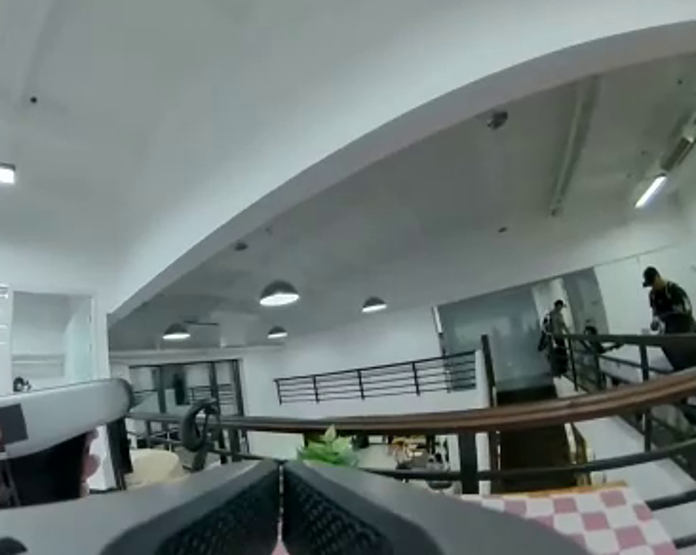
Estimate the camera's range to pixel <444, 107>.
1152 millimeters
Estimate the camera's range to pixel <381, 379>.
7142 millimeters
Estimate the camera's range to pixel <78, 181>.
2450 millimeters
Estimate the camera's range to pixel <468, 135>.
3265 millimeters
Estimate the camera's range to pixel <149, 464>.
1138 millimeters
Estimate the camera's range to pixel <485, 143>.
3428 millimeters
